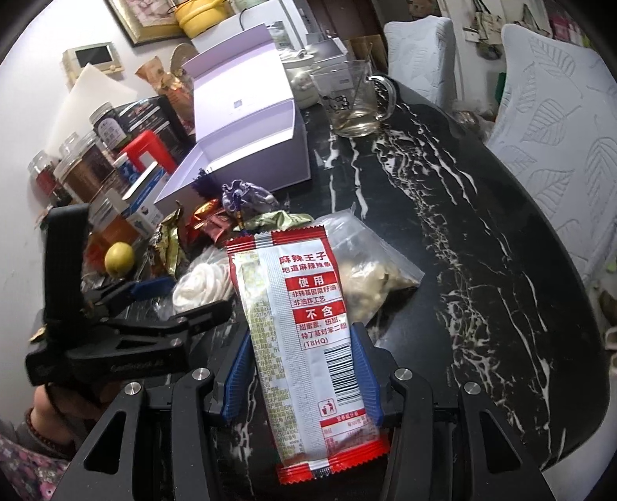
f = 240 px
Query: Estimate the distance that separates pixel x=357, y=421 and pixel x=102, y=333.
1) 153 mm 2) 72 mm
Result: 1
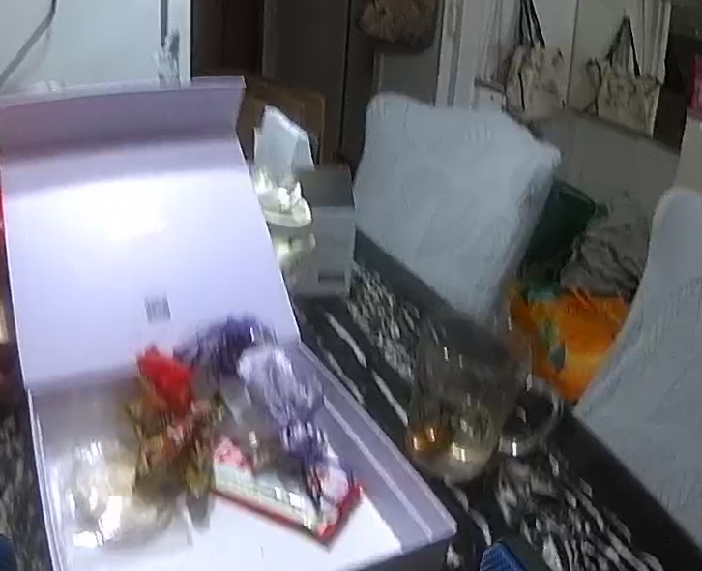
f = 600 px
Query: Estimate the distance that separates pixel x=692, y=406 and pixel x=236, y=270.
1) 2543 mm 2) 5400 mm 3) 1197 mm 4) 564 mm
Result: 4
